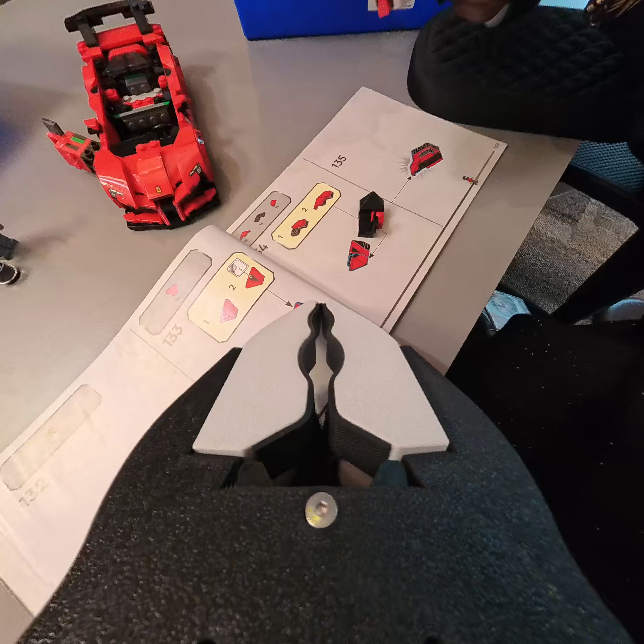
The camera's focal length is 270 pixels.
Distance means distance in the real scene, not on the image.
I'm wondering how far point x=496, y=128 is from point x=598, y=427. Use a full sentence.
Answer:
The Euclidean distance from point x=598, y=427 to point x=496, y=128 measures 0.214 m.
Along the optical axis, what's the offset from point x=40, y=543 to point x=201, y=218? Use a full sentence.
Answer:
From the viewpoint, point x=201, y=218 is farther than point x=40, y=543 by approximately 0.064 m.
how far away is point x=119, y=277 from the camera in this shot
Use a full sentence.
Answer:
In this image, the depth of point x=119, y=277 is roughly 0.176 m.
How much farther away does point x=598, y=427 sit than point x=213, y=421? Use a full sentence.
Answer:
The front-to-back separation from point x=213, y=421 back to point x=598, y=427 is 0.065 m.
